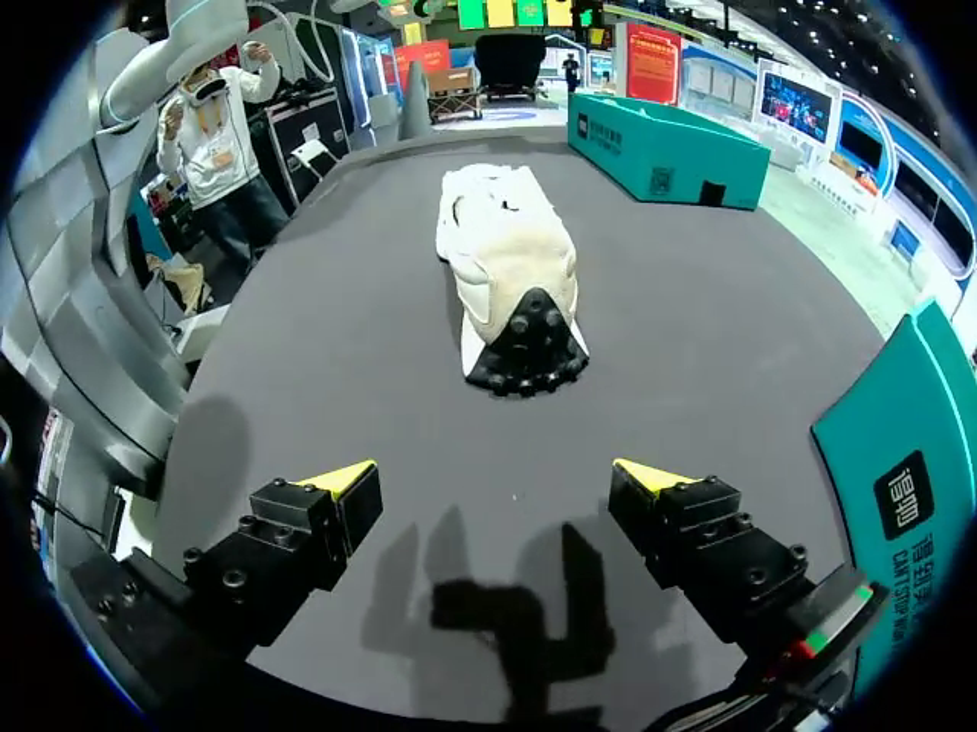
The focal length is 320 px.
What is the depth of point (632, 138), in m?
0.39
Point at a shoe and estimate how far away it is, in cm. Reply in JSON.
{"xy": [504, 258], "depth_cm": 16.7}
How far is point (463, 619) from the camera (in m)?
0.13
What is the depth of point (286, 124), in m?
1.32
